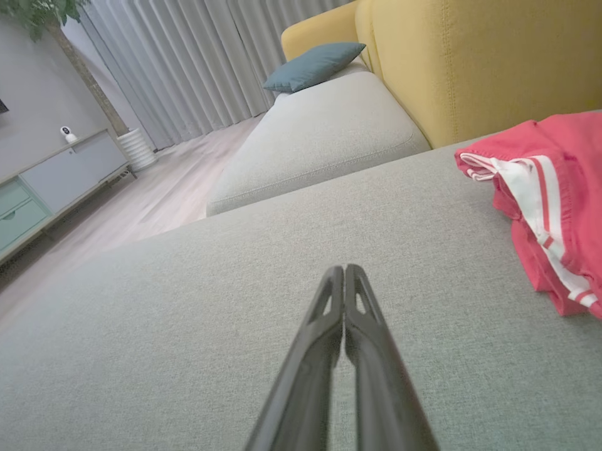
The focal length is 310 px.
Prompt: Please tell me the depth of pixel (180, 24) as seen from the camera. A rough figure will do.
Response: 3.5 m

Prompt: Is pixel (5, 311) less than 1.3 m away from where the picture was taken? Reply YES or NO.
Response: NO

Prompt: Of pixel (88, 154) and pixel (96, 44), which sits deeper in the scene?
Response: pixel (96, 44)

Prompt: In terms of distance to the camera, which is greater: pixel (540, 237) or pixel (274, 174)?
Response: pixel (274, 174)

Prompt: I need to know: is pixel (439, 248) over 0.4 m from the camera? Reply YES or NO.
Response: NO

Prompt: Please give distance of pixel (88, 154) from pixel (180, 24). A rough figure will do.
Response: 1.8 m

